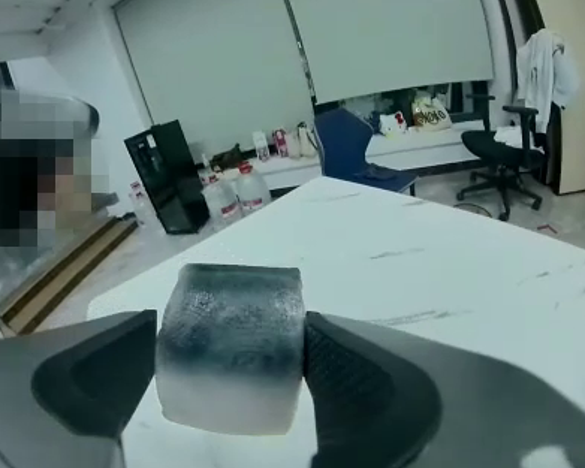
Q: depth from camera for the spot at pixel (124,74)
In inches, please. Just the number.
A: 64.2
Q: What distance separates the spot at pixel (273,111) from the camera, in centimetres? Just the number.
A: 206.3
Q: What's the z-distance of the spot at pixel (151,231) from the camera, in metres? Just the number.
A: 2.357
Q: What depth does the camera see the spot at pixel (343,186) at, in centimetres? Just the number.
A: 60.3
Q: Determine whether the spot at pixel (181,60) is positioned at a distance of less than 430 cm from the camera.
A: Yes.
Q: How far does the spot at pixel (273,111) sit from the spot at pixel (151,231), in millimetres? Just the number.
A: 1963
